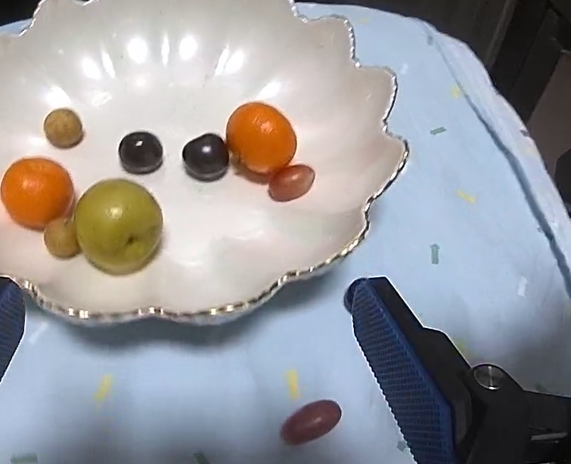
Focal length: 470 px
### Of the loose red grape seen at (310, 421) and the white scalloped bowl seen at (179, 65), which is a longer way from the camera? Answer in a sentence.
Of the loose red grape seen at (310, 421) and the white scalloped bowl seen at (179, 65), the one with the larger depth is the white scalloped bowl.

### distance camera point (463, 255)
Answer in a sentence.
The camera is separated from point (463, 255) by 28.4 cm.

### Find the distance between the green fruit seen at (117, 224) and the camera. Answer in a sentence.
The depth of the green fruit seen at (117, 224) is 21.9 cm.

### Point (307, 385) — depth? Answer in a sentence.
In this image, the depth of point (307, 385) is roughly 23.4 cm.

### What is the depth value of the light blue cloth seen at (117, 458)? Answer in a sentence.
The picture puts the light blue cloth seen at (117, 458) at a depth of 19.9 cm.

